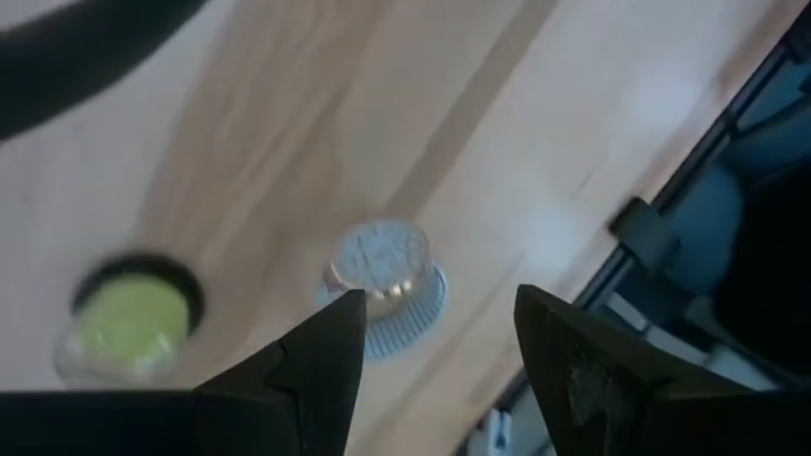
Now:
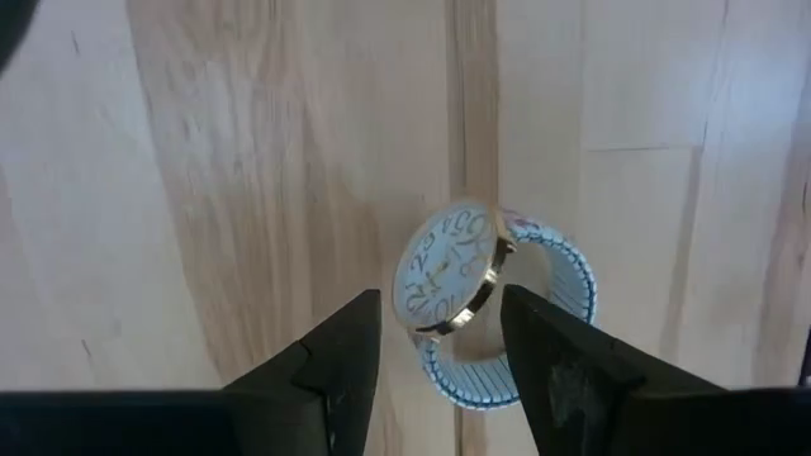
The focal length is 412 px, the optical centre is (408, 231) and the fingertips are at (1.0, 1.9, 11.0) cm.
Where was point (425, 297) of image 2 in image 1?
[356, 266]
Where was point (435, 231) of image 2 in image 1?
[378, 229]
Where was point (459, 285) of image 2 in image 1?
[387, 274]
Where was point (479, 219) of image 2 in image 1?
[415, 242]
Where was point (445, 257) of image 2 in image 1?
[382, 251]
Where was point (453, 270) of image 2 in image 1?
[385, 262]
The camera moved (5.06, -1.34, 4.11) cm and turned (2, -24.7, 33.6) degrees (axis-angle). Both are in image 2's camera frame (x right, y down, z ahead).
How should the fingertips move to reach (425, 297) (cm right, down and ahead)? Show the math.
Same point in image 1: (356, 266)
Lens distortion: small
Without the rotation = (356, 266) rotated by (-2, 24.7, -33.6) degrees = (562, 253)
Shift in x = 562 - 425 = 137 px
Pixels from centre = 562 - 408 = 154 px
Depth = (focal length · move right - pixels from centre · move ahead) / shift = (412 · 5.06 - 154 · 4.11) / 137 = (2084.72 - 632.94) / 137 = 1451.78 / 137 = 10.6 cm
Right of the camera = (x - centre x) · depth / focal length = (425 - 408) · 10.6 / 412 = 0.4 cm
Down from the camera = (y - centre y) · depth / focal length = (297 - 231) · 10.6 / 412 = 1.7 cm
Offset = (right, down, depth) - fingertips = (0.4, 1.7, 10.6) - (1.0, 1.9, 11.0) = (-0.6, -0.2, -0.4) cm
Is that point where the fingertips would close? yes
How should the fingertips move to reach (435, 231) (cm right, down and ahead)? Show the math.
Same point in image 1: (378, 229)
Lens distortion: small
Without the rotation = (378, 229) rotated by (-2, 24.7, -33.6) degrees = (560, 208)
Shift in x = 560 - 435 = 125 px
Pixels from centre = 560 - 408 = 152 px
Depth = (focal length · move right - pixels from centre · move ahead) / shift = (412 · 5.06 - 152 · 4.11) / 125 = (2084.72 - 624.72) / 125 = 1460 / 125 = 11.7 cm
Right of the camera = (x - centre x) · depth / focal length = (435 - 408) · 11.7 / 412 = 0.8 cm
Down from the camera = (y - centre y) · depth / focal length = (231 - 231) · 11.7 / 412 = 0.0 cm
Offset = (right, down, depth) - fingertips = (0.8, 0.0, 11.7) - (1.0, 1.9, 11.0) = (-0.2, -1.9, 0.7) cm
Is that point where the fingertips would close? maybe
